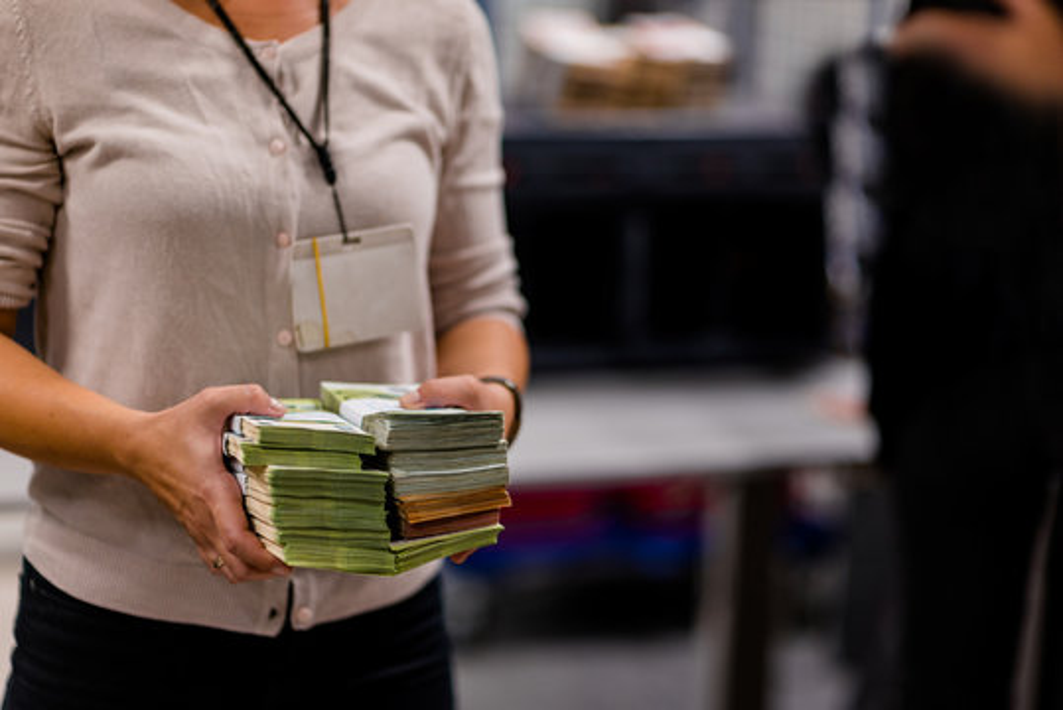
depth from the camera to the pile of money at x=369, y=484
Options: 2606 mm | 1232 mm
1232 mm
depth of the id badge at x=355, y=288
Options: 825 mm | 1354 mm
1354 mm
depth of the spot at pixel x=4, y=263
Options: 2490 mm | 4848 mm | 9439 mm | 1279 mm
1279 mm
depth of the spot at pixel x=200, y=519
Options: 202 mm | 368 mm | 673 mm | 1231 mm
1231 mm
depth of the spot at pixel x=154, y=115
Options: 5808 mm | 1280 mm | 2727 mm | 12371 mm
1280 mm
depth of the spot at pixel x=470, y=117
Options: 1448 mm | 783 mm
1448 mm
